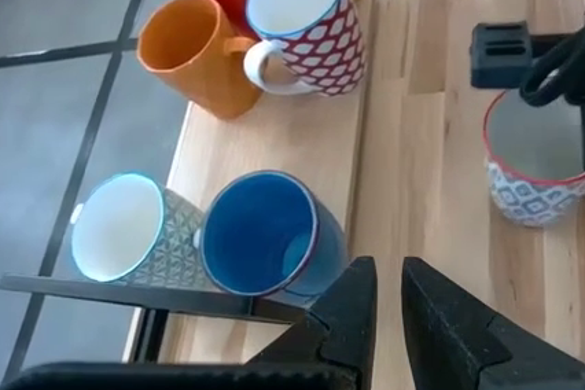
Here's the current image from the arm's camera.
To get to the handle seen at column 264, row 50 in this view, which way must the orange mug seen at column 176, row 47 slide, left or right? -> right
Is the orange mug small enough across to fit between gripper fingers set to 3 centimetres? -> no
